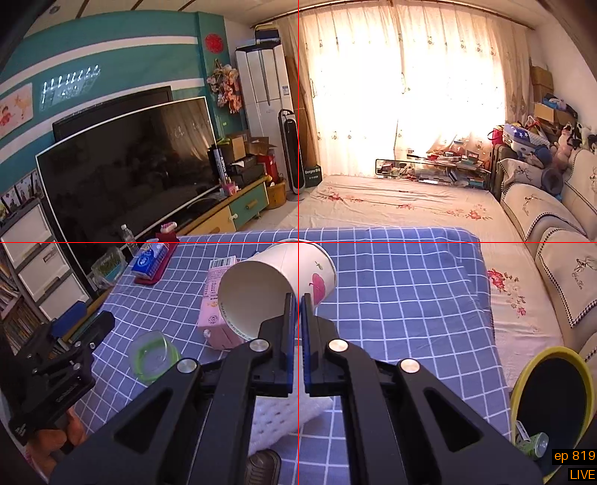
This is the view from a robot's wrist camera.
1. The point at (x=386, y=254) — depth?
31.7 cm.
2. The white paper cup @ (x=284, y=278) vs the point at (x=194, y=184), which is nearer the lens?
The white paper cup @ (x=284, y=278).
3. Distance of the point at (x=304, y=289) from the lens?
12.3 cm.
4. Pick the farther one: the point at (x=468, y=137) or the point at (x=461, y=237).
The point at (x=468, y=137).
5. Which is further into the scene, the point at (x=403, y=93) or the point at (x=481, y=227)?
The point at (x=403, y=93).
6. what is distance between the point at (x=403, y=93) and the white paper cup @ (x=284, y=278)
261.9 cm.
